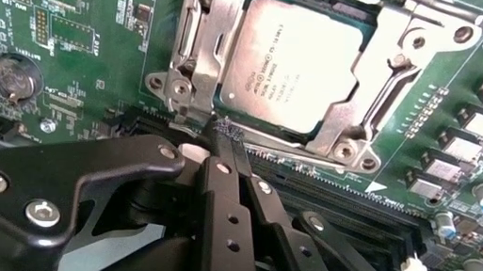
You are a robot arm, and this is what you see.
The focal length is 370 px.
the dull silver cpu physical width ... 1.7 inches
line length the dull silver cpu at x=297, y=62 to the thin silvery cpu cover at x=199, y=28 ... 1.5 inches
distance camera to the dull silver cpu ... 5.0 inches
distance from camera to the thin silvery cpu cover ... 5.2 inches
